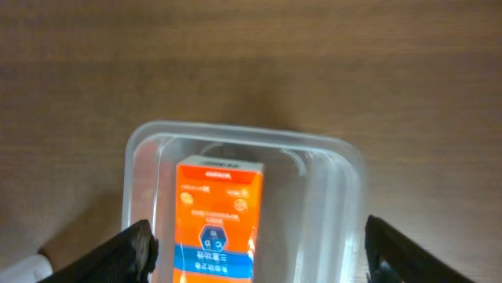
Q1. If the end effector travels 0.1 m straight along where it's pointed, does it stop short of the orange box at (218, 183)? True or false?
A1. false

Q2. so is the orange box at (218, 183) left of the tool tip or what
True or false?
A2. true

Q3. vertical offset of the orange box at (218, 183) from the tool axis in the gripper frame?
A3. 0.023 m down

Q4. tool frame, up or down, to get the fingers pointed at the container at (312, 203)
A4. down

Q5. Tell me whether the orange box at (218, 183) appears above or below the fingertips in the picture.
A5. above

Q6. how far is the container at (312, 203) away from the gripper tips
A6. ~0.157 m

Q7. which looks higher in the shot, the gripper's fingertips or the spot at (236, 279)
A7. the gripper's fingertips

